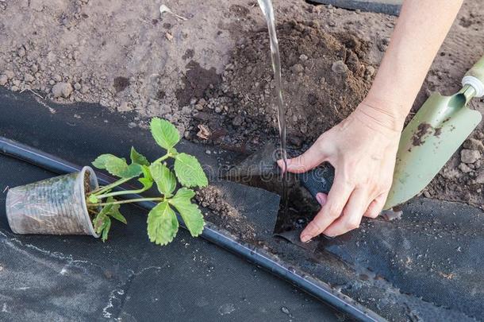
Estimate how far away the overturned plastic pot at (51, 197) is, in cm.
88.2
